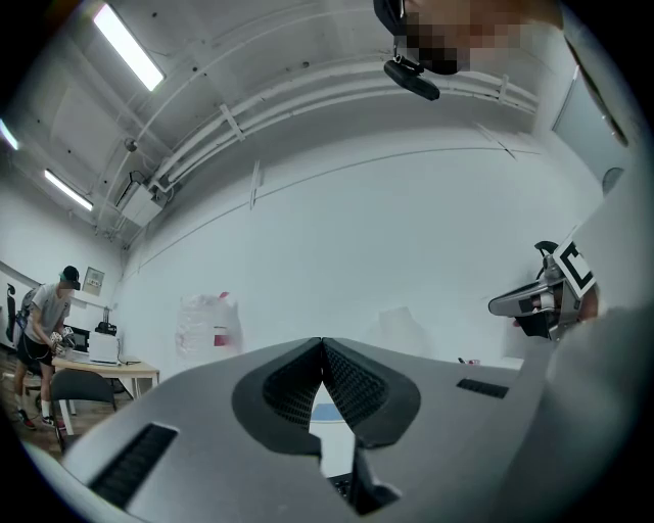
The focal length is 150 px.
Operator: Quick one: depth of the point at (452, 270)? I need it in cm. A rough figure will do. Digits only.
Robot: 63
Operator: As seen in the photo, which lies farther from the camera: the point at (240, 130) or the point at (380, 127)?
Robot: point at (380, 127)
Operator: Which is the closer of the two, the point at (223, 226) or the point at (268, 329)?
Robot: point at (268, 329)
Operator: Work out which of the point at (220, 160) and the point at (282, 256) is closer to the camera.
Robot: point at (282, 256)
